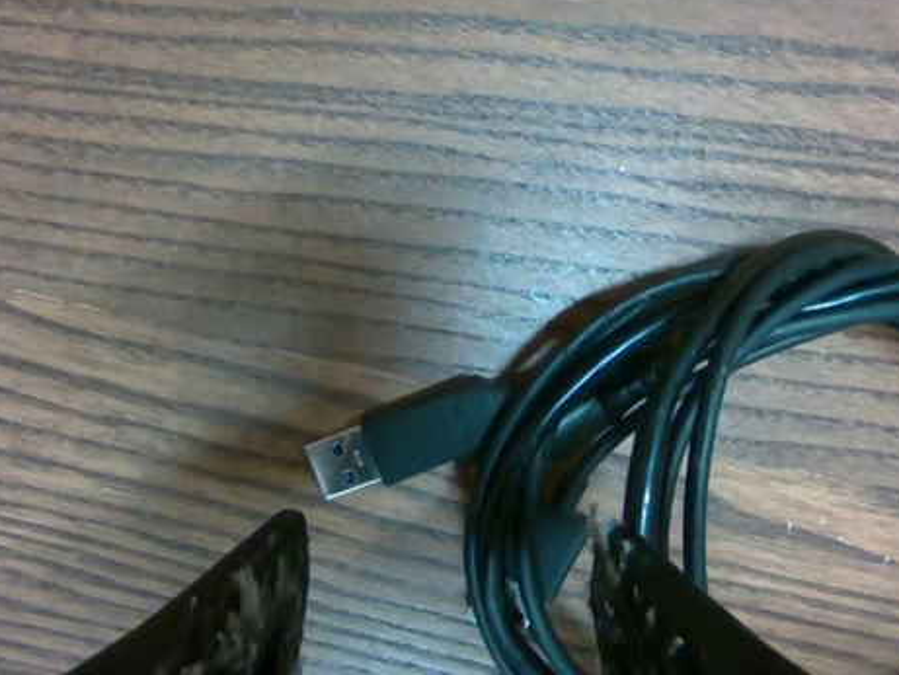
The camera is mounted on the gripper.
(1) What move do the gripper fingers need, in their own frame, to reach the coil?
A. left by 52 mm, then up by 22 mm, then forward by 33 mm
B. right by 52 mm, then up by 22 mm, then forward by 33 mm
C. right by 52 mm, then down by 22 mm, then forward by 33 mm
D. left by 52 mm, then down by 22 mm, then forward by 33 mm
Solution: B. right by 52 mm, then up by 22 mm, then forward by 33 mm
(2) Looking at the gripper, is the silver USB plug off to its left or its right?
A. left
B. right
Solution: A. left
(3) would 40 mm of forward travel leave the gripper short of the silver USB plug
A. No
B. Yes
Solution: A. No
